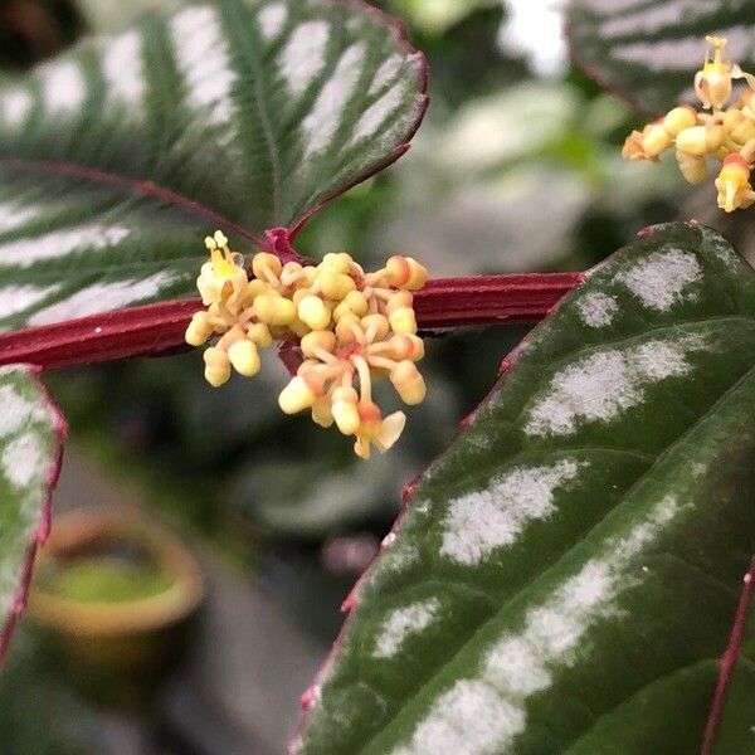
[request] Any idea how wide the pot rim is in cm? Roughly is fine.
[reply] 12 cm.
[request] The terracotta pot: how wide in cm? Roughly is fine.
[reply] 13 cm.
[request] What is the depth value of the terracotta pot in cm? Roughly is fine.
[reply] 104 cm.
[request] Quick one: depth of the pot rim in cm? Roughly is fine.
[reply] 106 cm.
